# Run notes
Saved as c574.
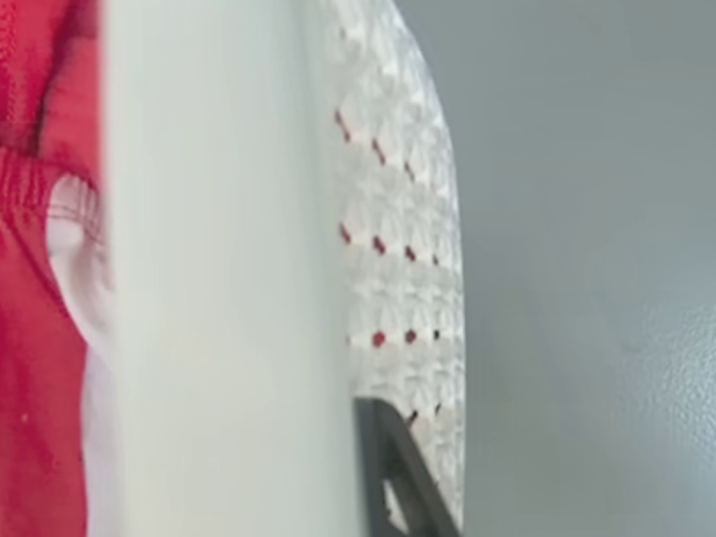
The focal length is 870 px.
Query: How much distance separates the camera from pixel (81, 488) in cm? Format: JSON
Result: {"value_cm": 14.2}
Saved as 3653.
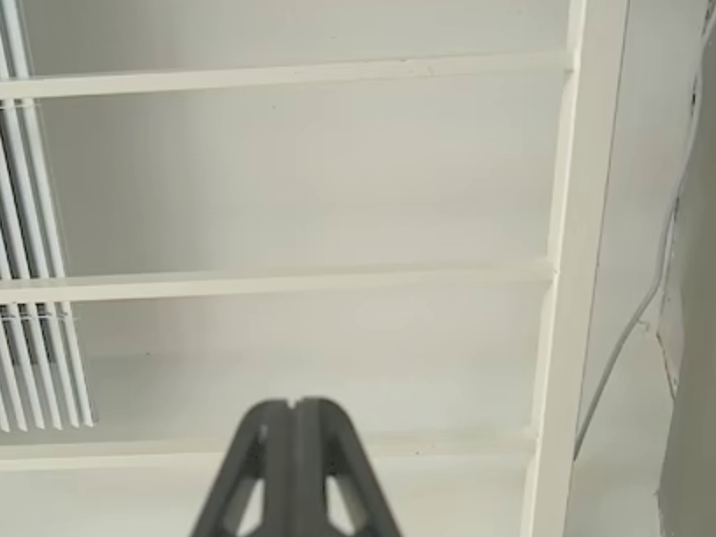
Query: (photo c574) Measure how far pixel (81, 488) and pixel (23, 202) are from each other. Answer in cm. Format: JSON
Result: {"value_cm": 5.5}
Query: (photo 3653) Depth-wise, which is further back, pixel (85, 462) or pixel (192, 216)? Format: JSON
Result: {"value": "pixel (192, 216)"}
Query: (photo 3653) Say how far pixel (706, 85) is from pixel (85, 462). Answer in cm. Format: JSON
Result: {"value_cm": 75.3}
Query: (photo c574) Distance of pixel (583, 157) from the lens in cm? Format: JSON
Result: {"value_cm": 19.8}
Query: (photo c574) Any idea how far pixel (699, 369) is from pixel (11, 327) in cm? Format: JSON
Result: {"value_cm": 14.1}
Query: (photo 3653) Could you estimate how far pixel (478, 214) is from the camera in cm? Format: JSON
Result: {"value_cm": 106.9}
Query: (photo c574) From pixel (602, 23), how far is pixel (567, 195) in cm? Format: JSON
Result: {"value_cm": 3.8}
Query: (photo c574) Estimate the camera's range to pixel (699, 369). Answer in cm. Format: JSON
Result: {"value_cm": 18.9}
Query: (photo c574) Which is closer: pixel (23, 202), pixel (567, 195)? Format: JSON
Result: {"value": "pixel (23, 202)"}
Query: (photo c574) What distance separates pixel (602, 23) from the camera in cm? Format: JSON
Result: {"value_cm": 20.0}
